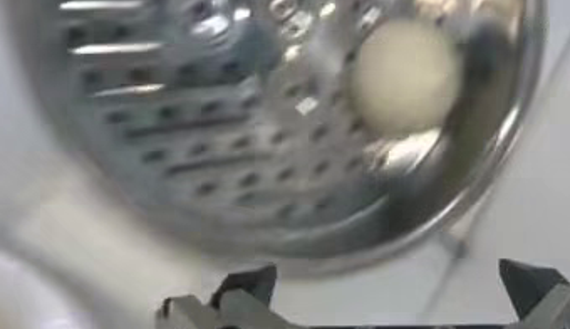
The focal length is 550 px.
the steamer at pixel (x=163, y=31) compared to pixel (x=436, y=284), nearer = The steamer at pixel (x=163, y=31).
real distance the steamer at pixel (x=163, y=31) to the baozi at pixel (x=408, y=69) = 14 centimetres.
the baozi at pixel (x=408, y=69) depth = 33 centimetres.
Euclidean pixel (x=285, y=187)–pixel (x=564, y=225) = 33 centimetres.
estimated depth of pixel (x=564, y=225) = 52 centimetres.
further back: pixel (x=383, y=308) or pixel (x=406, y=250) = Pixel (x=383, y=308).
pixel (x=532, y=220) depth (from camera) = 56 centimetres.
